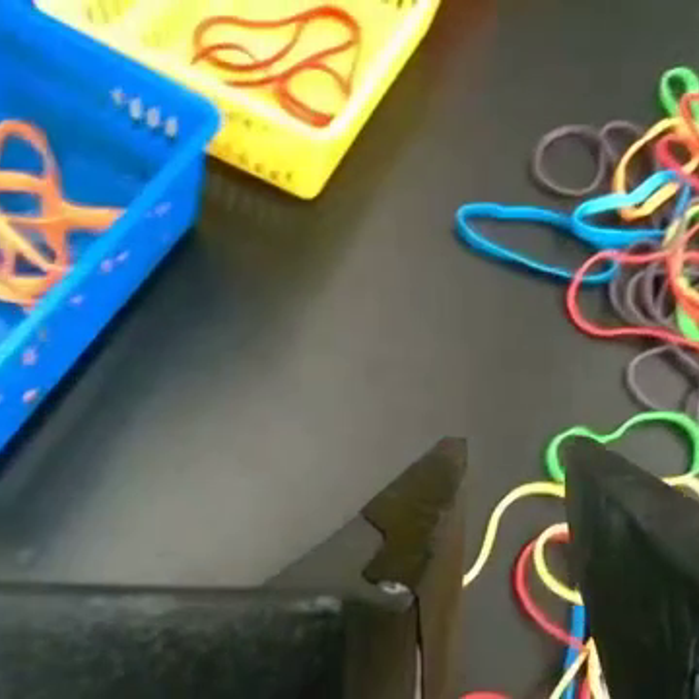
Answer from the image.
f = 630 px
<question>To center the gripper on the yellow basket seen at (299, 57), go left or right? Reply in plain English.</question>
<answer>Left, that's it.</answer>
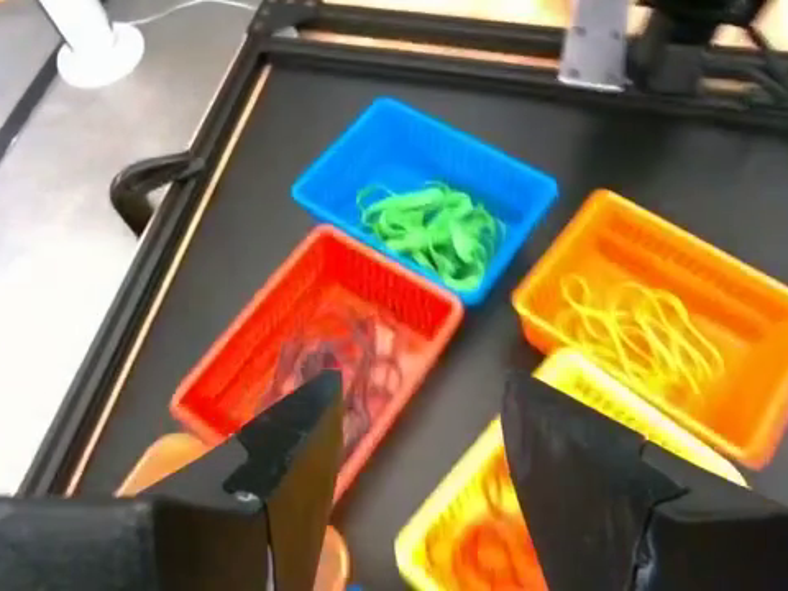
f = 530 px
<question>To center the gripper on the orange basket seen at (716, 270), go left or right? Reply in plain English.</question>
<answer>Right, that's it.</answer>
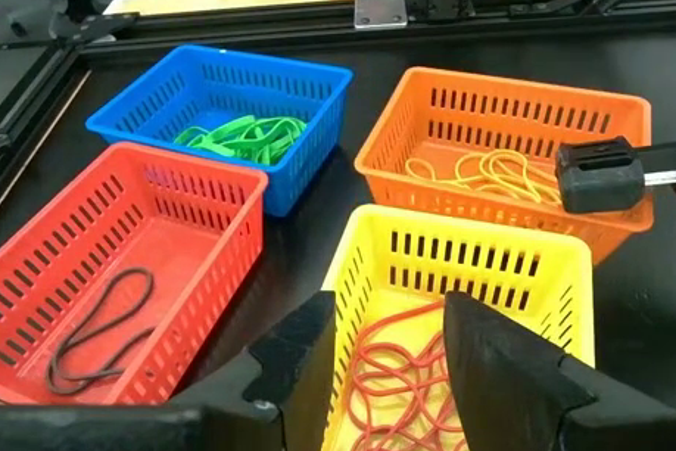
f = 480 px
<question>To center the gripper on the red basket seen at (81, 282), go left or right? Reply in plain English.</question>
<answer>Left, that's it.</answer>
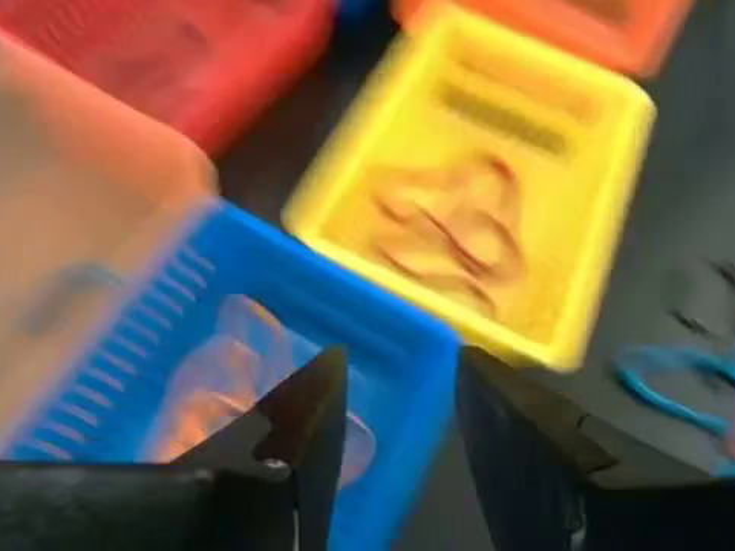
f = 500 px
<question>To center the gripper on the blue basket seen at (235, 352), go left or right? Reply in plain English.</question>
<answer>Left, that's it.</answer>
